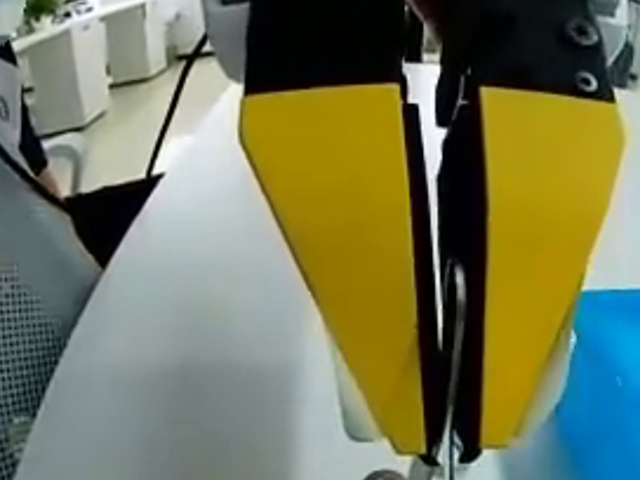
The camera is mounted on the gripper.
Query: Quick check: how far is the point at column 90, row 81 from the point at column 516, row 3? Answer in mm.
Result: Just about 3564 millimetres.
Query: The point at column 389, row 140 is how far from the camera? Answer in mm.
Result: About 60 millimetres from the camera.
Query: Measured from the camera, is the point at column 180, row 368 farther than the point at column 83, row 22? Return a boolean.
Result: False
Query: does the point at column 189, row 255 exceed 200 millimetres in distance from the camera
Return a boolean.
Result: True
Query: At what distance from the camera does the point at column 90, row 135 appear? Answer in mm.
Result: The point at column 90, row 135 sits about 2881 millimetres away.
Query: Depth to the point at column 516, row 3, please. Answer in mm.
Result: Maybe 66 millimetres.
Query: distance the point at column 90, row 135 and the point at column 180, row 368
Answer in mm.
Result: Somewhere around 3112 millimetres.
